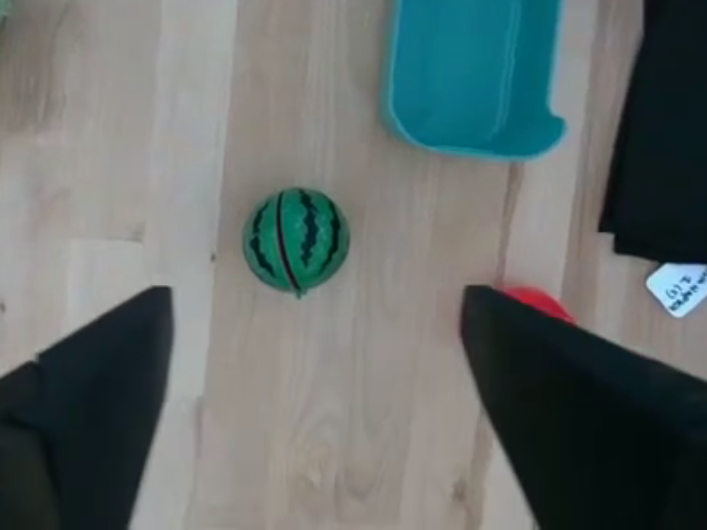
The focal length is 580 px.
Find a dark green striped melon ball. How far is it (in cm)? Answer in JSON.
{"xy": [295, 234], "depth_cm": 32.0}
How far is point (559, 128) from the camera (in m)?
0.330
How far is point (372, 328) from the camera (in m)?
0.383
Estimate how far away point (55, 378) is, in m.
0.069
